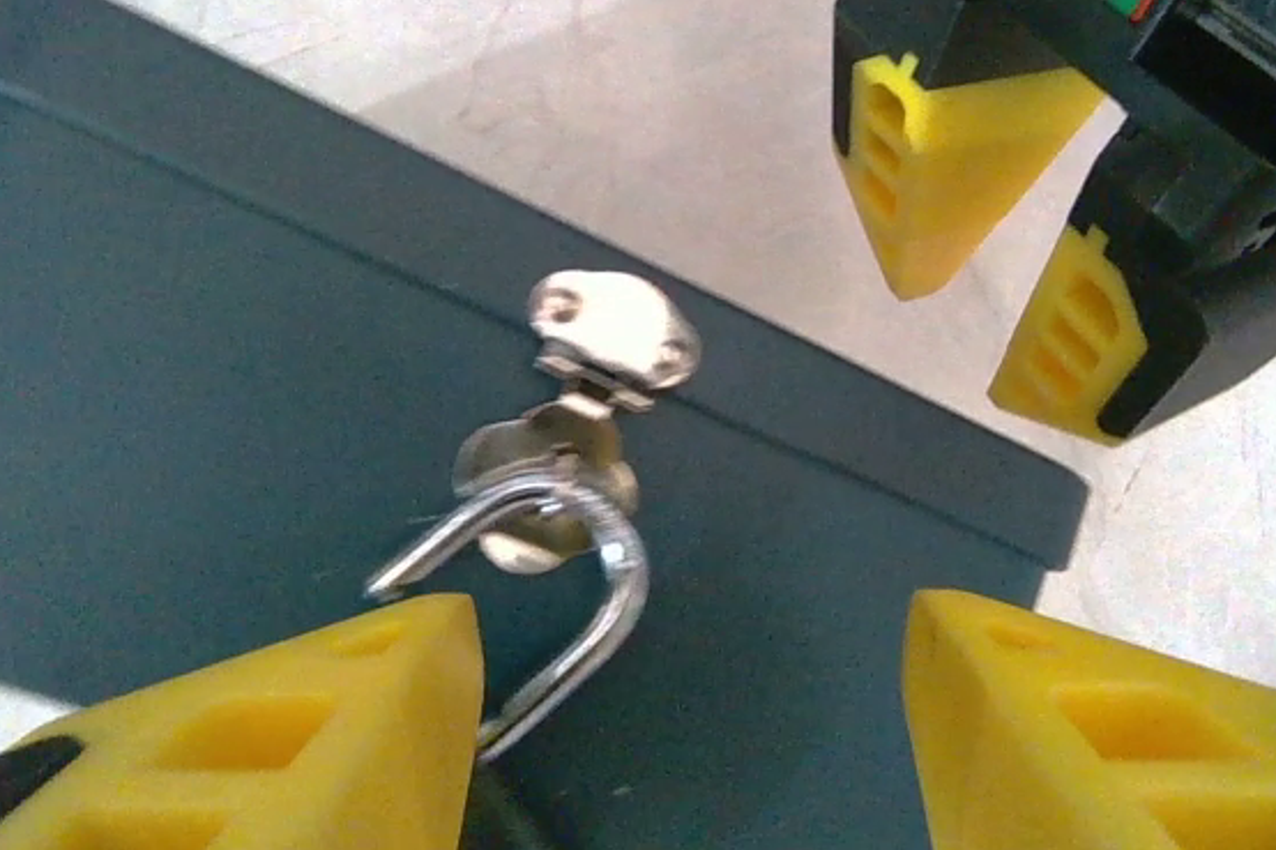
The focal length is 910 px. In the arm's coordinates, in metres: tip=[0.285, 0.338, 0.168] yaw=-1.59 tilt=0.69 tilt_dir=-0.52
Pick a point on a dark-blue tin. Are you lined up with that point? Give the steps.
Dark-blue tin: pixel (206, 415)
Spot straight below the gripper: (627, 605)
Gap right in the image ≈ -0.049 m
Gap up in the image ≈ 0.024 m
Image right, in the arm's axes = (cos(yaw), sin(yaw)) = (cos(-1.59), sin(-1.59)) = (-0.019, -1.000)
Image up, in the arm's axes = (-sin(yaw), cos(yaw)) = (1.000, -0.019)
Move = gap right × image right + gap up × image up = -0.049 × (-0.019, -1.000) + 0.024 × (1.000, -0.019) = (0.025, 0.049) m
Target = tip + move = (0.285, 0.338) + (0.025, 0.049) = (0.310, 0.387) m
Length of the move = √(0.025² + 0.049²) = 0.055 m
Lined up (within 0.02 m)? 0.055 ≥ 0.02, so no
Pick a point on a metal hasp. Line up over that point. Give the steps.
Metal hasp: pixel (609, 330)
Spot straight below the gripper: (627, 605)
Gap right in the image ≈ -0.002 m
Gap up in the image ≈ 0.035 m
Image right, in the arm's axes = (cos(yaw), sin(yaw)) = (cos(-1.59), sin(-1.59)) = (-0.019, -1.000)
Image up, in the arm's axes = (-sin(yaw), cos(yaw)) = (1.000, -0.019)
Move = gap right × image right + gap up × image up = -0.002 × (-0.019, -1.000) + 0.035 × (1.000, -0.019) = (0.035, 0.001) m
Target = tip + move = (0.285, 0.338) + (0.035, 0.001) = (0.320, 0.339) m
Length of the move = √(0.035² + 0.001²) = 0.035 m
Lined up before the move (within 0.02 m)? 0.035 ≥ 0.02, so no
